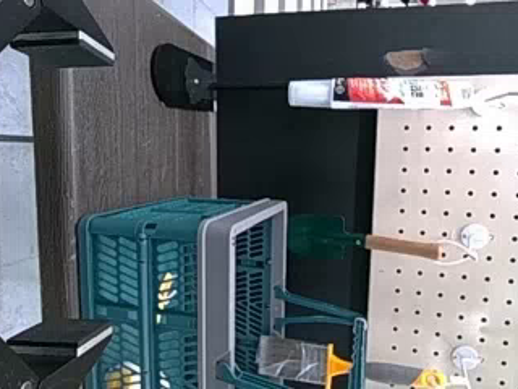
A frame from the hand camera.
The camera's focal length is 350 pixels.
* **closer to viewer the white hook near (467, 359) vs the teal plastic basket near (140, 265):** the teal plastic basket
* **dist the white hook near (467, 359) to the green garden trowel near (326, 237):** 262 mm
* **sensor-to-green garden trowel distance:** 470 mm
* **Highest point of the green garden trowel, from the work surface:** 338 mm
